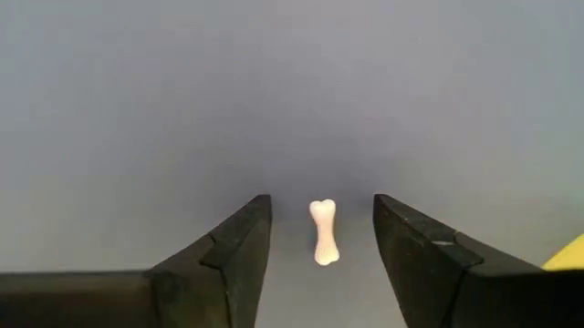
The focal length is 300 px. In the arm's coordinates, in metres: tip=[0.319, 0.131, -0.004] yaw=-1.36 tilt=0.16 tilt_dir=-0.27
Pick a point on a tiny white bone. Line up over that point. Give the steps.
Tiny white bone: at (323, 209)
Where the gripper would land: (319, 212)
Gap right in the picture: about 0.001 m
Gap up in the picture: about 0.001 m
Picture right, in the arm's axes = (cos(yaw), sin(yaw)) = (cos(-1.36), sin(-1.36)) = (0.209, -0.978)
Picture up, in the arm's axes = (-sin(yaw), cos(yaw)) = (0.978, 0.209)
Move = gap right * picture right + gap up * picture up = 0.001 * (0.209, -0.978) + 0.001 * (0.978, 0.209) = (0.001, -0.001) m
Target = tip + move = (0.319, 0.131) + (0.001, -0.001) = (0.320, 0.130) m
Length of the move = sqrt(0.001^2 + (-0.001)^2) = 0.001 m
Lined up before moving (within 0.02 m)? 0.001 < 0.02, so yes
